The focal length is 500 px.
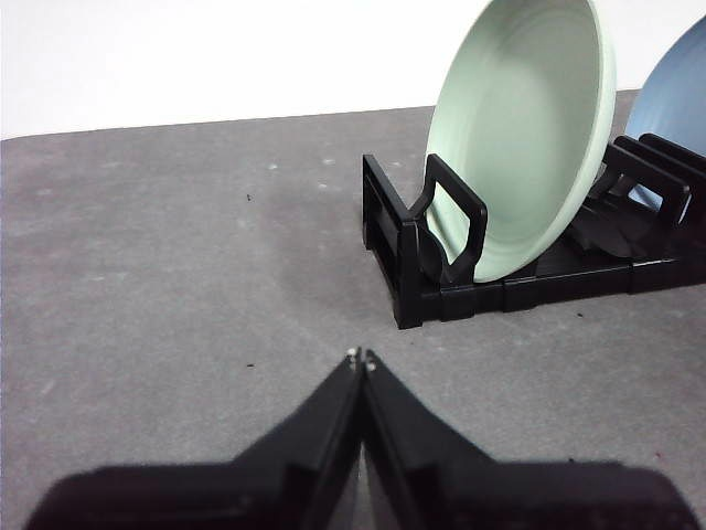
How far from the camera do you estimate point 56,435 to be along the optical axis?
26.0 centimetres

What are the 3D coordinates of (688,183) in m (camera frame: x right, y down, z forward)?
(0.226, -0.057, 0.347)

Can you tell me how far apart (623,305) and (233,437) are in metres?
0.267

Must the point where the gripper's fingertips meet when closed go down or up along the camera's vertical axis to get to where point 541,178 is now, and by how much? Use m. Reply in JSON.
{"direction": "up", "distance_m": 0.082}

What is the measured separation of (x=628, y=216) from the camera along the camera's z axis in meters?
0.388

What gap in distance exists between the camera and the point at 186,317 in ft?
1.117

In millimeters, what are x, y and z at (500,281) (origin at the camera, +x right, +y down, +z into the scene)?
(92, 10, 332)

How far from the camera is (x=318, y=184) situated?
52.9cm

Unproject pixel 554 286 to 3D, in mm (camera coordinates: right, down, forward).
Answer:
(131, 14, 341)

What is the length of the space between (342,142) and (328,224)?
215 millimetres

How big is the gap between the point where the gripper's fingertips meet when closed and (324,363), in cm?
17.3

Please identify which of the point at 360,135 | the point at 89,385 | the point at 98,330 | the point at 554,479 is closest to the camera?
the point at 554,479

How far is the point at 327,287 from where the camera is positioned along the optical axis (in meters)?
0.369

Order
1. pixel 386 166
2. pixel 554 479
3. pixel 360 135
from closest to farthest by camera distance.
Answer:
pixel 554 479 < pixel 386 166 < pixel 360 135

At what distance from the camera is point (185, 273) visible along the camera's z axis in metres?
0.388

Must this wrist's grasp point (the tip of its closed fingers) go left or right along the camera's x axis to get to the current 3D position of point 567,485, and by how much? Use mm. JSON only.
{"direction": "right", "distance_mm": 22}

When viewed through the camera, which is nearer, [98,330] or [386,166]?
[98,330]

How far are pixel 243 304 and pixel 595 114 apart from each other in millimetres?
247

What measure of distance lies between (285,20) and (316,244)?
0.412 m

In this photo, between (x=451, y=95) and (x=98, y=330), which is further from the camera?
(x=451, y=95)

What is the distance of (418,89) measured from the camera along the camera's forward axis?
0.764m

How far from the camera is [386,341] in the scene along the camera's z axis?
12.51 inches

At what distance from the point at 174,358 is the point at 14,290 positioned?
159 millimetres

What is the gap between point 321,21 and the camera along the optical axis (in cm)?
69.0

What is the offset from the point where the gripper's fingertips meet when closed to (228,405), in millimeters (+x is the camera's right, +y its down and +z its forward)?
(-73, 50, 143)

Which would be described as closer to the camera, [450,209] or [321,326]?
[321,326]

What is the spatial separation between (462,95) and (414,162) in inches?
6.99
